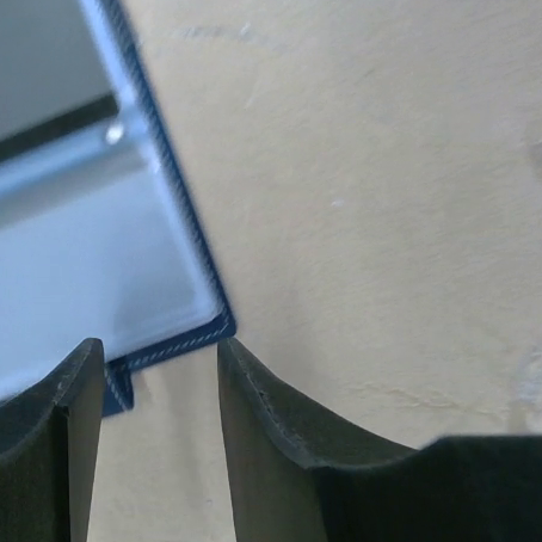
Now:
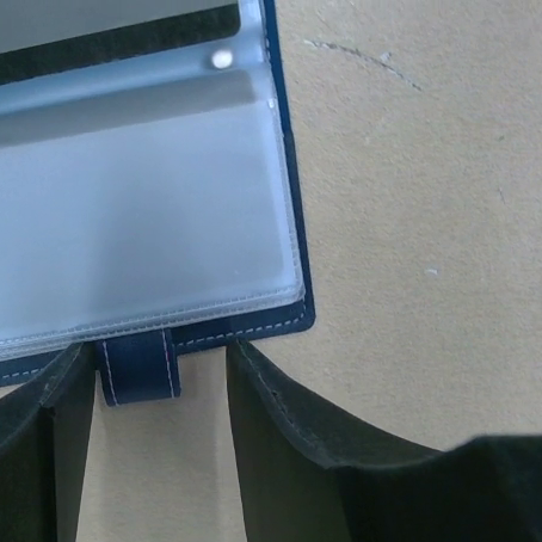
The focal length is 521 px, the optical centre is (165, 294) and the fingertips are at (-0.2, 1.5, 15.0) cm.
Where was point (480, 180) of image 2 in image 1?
[360, 114]
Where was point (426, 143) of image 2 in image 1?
[302, 93]
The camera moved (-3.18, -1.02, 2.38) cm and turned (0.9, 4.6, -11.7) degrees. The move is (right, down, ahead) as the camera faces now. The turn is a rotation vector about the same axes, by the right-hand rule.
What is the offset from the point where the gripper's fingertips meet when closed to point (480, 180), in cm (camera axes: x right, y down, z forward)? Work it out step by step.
Match in image 1: (360, 114)
Lens distortion: small
Without the rotation = (360, 114) rotated by (-0.9, -4.6, 11.7) degrees = (343, 166)
Disparity in x = 343 - 480 = -137 px
Pixels from centre = 343 - 165 = 178 px
Depth = (focal length * move right - pixels from centre * move ahead) / disparity = (521 * (-3.18) - 178 * 2.38) / (-137) = (-1656.78 - 423.64) / (-137) = -2080.42 / (-137) = 15.2 cm
Right of the camera = (x - centre x) * depth / focal length = (480 - 165) * 15.2 / 521 = 9.2 cm
Down from the camera = (y - centre y) * depth / focal length = (180 - 294) * 15.2 / 521 = -3.3 cm
Offset = (right, down, depth) - fingertips = (9.2, -3.3, 15.2) - (-0.2, 1.5, 15.0) = (9.4, -4.8, 0.2) cm
Between the fingers? no
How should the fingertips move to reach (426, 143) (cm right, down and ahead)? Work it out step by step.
Match in image 1: (302, 93)
Lens distortion: small
Without the rotation = (302, 93) rotated by (-0.9, -4.6, 11.7) degrees = (294, 133)
Disparity in x = 294 - 426 = -132 px
Pixels from centre = 294 - 165 = 129 px
Depth = (focal length * move right - pixels from centre * move ahead) / disparity = (521 * (-3.18) - 129 * 2.38) / (-132) = (-1656.78 - 307.02) / (-132) = -1963.8 / (-132) = 14.9 cm
Right of the camera ≈ 7.6 cm
Down from the camera ≈ -4.4 cm
Offset = (right, down, depth) - fingertips = (7.6, -4.4, 14.9) - (-0.2, 1.5, 15.0) = (7.8, -5.9, -0.1) cm
Between the fingers? no
